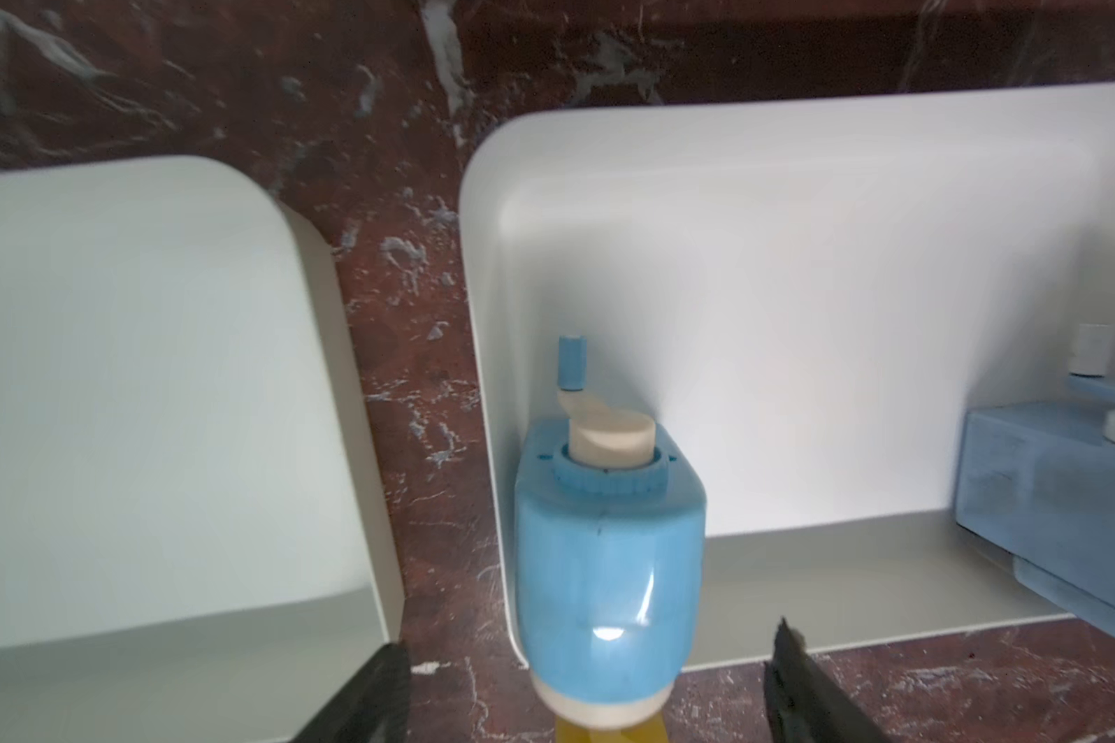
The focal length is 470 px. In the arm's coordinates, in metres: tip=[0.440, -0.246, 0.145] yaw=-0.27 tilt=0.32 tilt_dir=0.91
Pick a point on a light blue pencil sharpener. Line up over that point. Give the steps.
Light blue pencil sharpener: at (608, 516)
Going straight down, the gripper lands at: (573, 584)
Offset right in the image ≈ 0.009 m
Offset up in the image ≈ 0.017 m
Image right, in the arm's axes = (cos(yaw), sin(yaw)) = (cos(-0.27), sin(-0.27)) = (0.964, -0.267)
Image up, in the arm's axes = (-sin(yaw), cos(yaw)) = (0.267, 0.964)
Move = offset right × image right + offset up × image up = 0.009 × (0.964, -0.267) + 0.017 × (0.267, 0.964) = (0.013, 0.014) m
Goal = tip + move = (0.440, -0.246) + (0.013, 0.014) = (0.453, -0.232) m
Length of the move = √(0.013² + 0.014²) = 0.019 m
Lined up before moving (within 0.02 m)? 0.019 < 0.02, so yes
